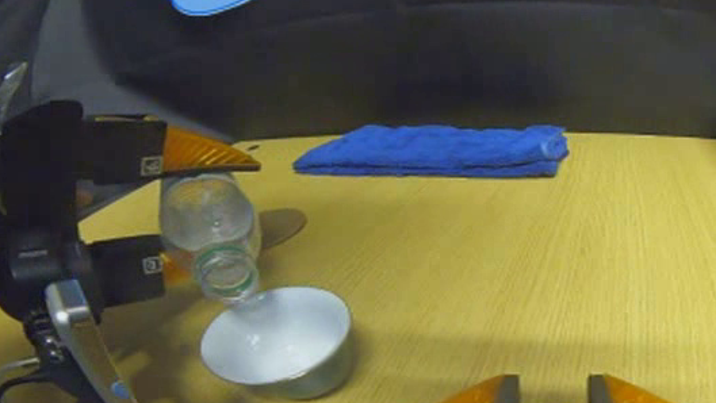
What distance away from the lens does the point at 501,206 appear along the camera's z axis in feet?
1.417

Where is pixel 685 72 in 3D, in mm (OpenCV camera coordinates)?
(434, -232, 484)

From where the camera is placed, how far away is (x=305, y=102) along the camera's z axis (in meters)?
0.816

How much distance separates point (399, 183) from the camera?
0.553 m

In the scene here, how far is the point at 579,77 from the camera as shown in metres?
0.571

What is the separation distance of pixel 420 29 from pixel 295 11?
22.6 centimetres

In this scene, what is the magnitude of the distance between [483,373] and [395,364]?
0.055 m

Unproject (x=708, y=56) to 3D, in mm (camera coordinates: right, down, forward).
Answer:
(451, -258, 450)

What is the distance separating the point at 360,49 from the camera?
697 mm

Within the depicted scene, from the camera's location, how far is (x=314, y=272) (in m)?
0.384

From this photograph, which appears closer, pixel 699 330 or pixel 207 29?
pixel 699 330

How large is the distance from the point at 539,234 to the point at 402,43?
44.3cm

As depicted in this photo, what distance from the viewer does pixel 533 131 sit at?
577 mm

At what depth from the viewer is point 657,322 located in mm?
221

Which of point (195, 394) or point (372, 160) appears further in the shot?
point (372, 160)

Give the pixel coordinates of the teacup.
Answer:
(278, 340)

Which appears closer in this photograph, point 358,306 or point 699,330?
point 699,330

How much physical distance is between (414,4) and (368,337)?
1.785 feet
